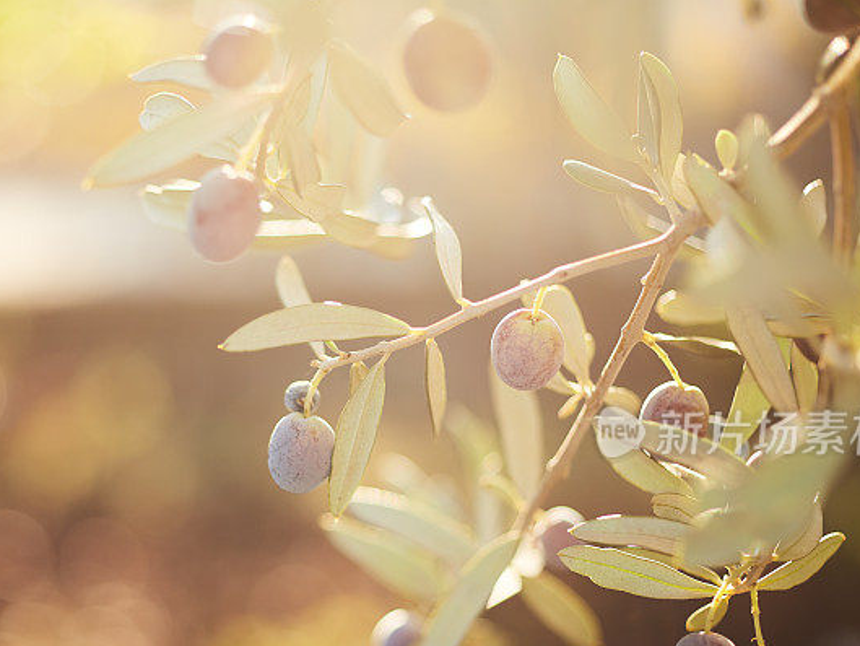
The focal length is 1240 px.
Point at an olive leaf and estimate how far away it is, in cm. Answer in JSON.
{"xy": [312, 326], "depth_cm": 27.8}
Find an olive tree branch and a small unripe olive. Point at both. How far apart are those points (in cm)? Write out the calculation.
Olive tree branch: at (506, 300), depth ~ 26.0 cm
Small unripe olive: at (446, 61), depth ~ 25.7 cm
Difference across the image ~ 5.1 cm
Depth difference = 26.0 - 25.7 = 0.3 cm
Total distance = sqrt(difference across the image**2 + depth difference**2) = sqrt(5.1**2 + 0.3**2) = 5.1 cm
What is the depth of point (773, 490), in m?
0.219
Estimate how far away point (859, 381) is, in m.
0.220
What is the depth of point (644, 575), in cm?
28.0
